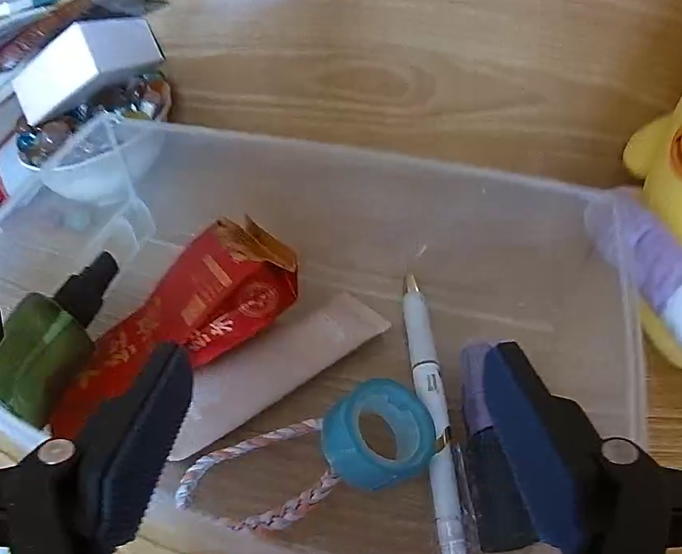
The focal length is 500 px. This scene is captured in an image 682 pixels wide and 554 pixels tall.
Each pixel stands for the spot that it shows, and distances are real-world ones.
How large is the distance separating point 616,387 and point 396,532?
9.5 centimetres

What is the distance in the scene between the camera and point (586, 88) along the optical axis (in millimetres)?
248

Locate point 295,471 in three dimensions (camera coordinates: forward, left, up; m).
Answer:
(0.188, 0.018, -0.078)

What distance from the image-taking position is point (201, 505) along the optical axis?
0.179 metres

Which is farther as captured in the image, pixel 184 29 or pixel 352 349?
pixel 184 29

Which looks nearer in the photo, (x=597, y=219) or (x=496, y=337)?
(x=597, y=219)

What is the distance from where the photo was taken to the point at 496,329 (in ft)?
0.755

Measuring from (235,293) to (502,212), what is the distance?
11.6 centimetres

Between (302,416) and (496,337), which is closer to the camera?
(302,416)

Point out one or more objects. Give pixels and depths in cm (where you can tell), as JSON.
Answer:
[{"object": "dark green pump bottle", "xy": [49, 337], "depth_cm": 19.6}, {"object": "white pen", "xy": [434, 402], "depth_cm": 19.3}, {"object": "braided cord", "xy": [256, 471]}, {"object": "blue tape roll", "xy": [381, 434], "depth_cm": 18.0}, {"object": "clear plastic bin", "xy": [506, 208]}, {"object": "red packet", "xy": [191, 325], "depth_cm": 19.2}]

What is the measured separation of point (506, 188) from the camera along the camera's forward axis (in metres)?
0.195

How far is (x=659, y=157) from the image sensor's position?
7.63 inches

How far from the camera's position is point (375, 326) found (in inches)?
8.82

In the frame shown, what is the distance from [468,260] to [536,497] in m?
0.161

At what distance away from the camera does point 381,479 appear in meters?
0.169

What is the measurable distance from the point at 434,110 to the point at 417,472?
0.209 m

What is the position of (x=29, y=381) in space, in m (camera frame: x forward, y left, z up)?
(0.182, 0.133, -0.048)

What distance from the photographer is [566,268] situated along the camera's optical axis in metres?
0.215
